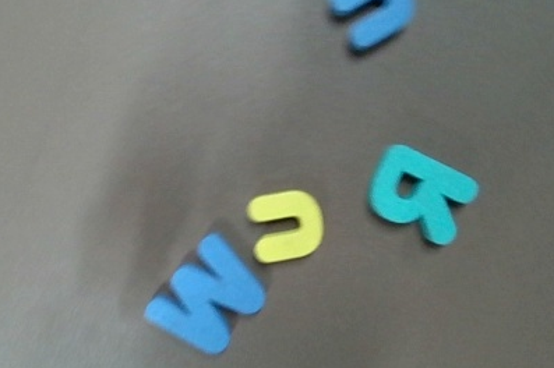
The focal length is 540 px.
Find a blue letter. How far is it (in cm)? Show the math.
Location: (191, 317)
Opposite edges: (178, 337), (242, 262)
Apparent size = sqrt((242 - 178)**2 + (337 - 262)**2) = 99 px
True size ~ 3.6 cm
Distance = focal length * true size / apparent size = 540 * 3.6 / 99 = 19.6 cm
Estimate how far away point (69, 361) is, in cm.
20.3
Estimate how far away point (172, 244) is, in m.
0.198
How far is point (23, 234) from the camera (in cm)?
19.8
